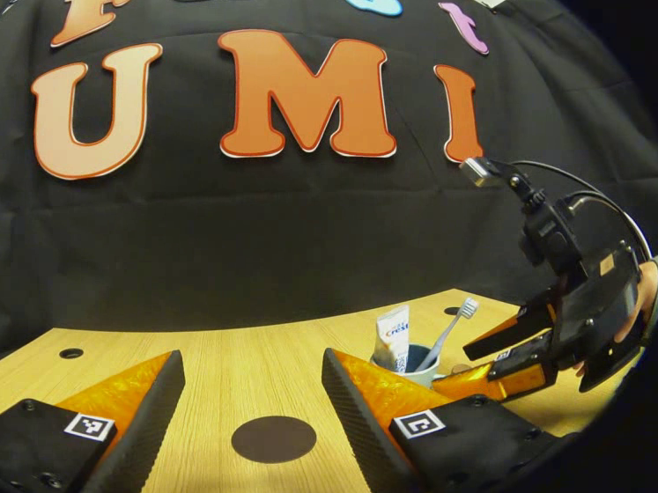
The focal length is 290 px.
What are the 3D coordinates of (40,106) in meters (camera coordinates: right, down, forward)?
(-0.559, -0.337, 0.269)

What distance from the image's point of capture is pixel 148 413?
0.226 ft

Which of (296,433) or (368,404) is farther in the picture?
(296,433)

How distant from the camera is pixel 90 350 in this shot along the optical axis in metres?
0.37

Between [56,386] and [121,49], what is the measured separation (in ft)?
2.44

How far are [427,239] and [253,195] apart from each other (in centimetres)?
46.5

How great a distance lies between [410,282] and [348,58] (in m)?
0.64

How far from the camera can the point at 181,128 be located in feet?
1.38

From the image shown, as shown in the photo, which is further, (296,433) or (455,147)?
(455,147)

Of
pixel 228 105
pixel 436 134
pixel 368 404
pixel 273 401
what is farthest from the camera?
pixel 436 134

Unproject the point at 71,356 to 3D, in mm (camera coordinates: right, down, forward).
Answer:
(-468, 261, 332)

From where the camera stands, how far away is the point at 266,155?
1.638 feet

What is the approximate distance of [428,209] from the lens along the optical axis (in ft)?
2.29

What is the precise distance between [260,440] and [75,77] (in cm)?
79.6

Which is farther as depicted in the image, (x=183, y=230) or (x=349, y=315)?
(x=349, y=315)

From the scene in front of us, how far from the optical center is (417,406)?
0.295 feet

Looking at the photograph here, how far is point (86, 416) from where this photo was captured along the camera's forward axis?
0.05 m

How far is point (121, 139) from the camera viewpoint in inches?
14.86

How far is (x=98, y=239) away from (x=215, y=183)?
0.885 ft

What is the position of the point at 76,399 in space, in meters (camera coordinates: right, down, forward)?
(-0.087, 0.070, 0.058)

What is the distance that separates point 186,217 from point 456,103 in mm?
790

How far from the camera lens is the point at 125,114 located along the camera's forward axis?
366 millimetres

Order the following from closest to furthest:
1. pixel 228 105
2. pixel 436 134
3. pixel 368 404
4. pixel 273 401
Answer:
pixel 368 404 → pixel 273 401 → pixel 228 105 → pixel 436 134
